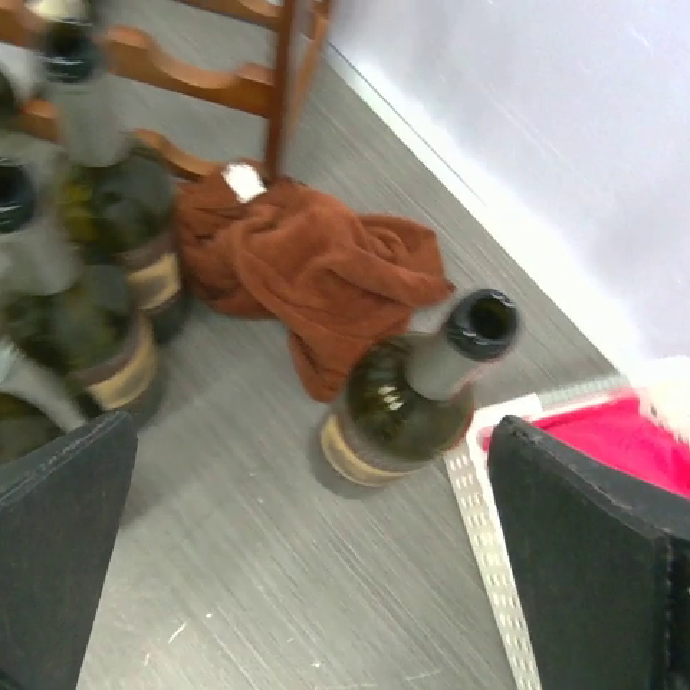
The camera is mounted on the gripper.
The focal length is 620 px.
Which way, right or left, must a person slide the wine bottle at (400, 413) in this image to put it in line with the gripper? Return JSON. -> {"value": "left"}
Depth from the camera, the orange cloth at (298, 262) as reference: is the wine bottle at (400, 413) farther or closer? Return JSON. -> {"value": "closer"}
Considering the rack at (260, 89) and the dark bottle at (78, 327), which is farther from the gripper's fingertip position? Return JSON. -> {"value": "rack"}
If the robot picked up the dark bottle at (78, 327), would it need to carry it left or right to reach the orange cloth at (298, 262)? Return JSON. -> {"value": "right"}
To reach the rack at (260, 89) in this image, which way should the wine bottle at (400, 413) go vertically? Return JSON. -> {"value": "up"}
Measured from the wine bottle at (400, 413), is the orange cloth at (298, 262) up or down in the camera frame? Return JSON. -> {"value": "up"}
